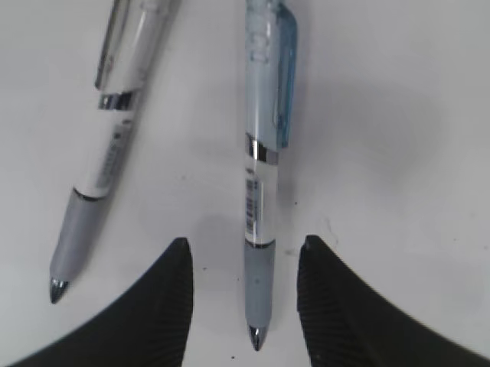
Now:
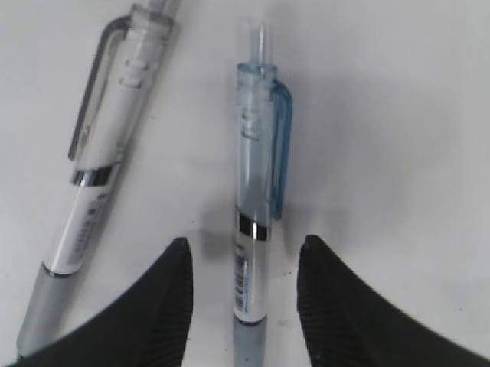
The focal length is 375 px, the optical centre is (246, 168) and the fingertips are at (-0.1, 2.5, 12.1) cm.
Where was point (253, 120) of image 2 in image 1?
[261, 43]
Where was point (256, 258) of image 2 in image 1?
[264, 181]
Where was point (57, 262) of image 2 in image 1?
[86, 186]
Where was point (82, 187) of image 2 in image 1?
[108, 111]
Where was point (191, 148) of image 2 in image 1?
[204, 77]
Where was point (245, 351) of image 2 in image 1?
[255, 272]
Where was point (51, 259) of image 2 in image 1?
[81, 183]
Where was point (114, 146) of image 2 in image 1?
[136, 71]
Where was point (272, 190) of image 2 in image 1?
[279, 116]
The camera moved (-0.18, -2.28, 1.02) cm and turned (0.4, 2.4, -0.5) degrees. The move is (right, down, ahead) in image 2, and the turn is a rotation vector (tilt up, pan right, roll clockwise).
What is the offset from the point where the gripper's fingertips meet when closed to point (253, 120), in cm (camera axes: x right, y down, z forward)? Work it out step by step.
In image 1: (261, 43)
Lens distortion: small
Corrected for the turn = (261, 43) rotated by (-0.4, -2.4, 0.5) degrees = (246, 46)
Parallax in y = 46 − 120 = -74 px
Pixels from centre = 46 − 168 = -122 px
Depth = (focal length × move down − pixels from centre × move ahead) ÷ parallax = (375 × (-2.28) − (-122) × 1.02) ÷ (-74) = (-855 − (-124.44)) ÷ (-74) = -730.56 ÷ (-74) = 9.9 cm
Right of the camera = (x − centre x) × depth ÷ focal length = (253 − 246) × 9.9 ÷ 375 = 0.2 cm
Down from the camera = (y − centre y) × depth ÷ focal length = (120 − 168) × 9.9 ÷ 375 = -1.3 cm
From the fingertips = (right, down, depth) − fingertips = (0.2, -1.3, 9.9) − (-0.1, 2.5, 12.1) = (0.3, -3.8, -2.2) cm
Between the fingers? no
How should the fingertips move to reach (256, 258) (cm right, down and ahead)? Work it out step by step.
In image 1: (264, 181)
Lens distortion: small
Corrected for the turn = (264, 181) rotated by (-0.4, -2.4, 0.5) degrees = (248, 184)
Parallax in y = 184 − 258 = -74 px
Pixels from centre = 184 − 168 = 16 px
Depth = (focal length × move down − pixels from centre × move ahead) ÷ parallax = (375 × (-2.28) − 16 × 1.02) ÷ (-74) = (-855 − 16.32) ÷ (-74) = -871.32 ÷ (-74) = 11.8 cm
Right of the camera = (x − centre x) × depth ÷ focal length = (256 − 246) × 11.8 ÷ 375 = 0.3 cm
Down from the camera = (y − centre y) × depth ÷ focal length = (258 − 168) × 11.8 ÷ 375 = 2.8 cm
From the fingertips = (right, down, depth) − fingertips = (0.3, 2.8, 11.8) − (-0.1, 2.5, 12.1) = (0.4, 0.3, -0.3) cm
Between the fingers? yes
